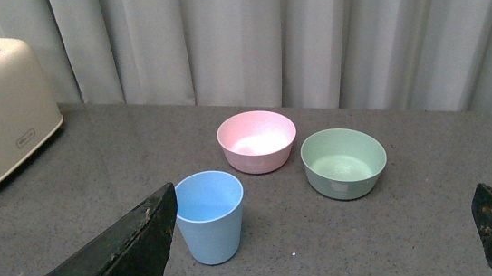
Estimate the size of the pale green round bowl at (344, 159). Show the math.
Real size ≈ 11.4 cm
Edges: (303, 164), (385, 164)
Size in pixels = 385 - 303 = 82 px
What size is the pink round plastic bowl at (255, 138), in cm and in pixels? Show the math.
Real size ≈ 11.2 cm
Edges: (219, 142), (292, 142)
Size in pixels = 292 - 219 = 73 px
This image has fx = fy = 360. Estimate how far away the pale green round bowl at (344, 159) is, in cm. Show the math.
Depth = focal length * real size / size in pixels = 360 * 11.4 / 82 = 50.0 cm
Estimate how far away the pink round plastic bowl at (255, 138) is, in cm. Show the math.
Depth = focal length * real size / size in pixels = 360 * 11.2 / 73 = 55.2 cm
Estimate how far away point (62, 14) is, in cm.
59.9
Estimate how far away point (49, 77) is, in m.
0.686
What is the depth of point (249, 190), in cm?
50.5
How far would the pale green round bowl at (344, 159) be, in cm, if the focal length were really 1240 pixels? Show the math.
Depth = focal length * real size / size in pixels = 1240 * 11.4 / 82 = 172.4 cm
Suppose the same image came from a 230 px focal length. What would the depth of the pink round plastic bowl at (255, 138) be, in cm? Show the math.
Depth = focal length * real size / size in pixels = 230 * 11.2 / 73 = 35.3 cm
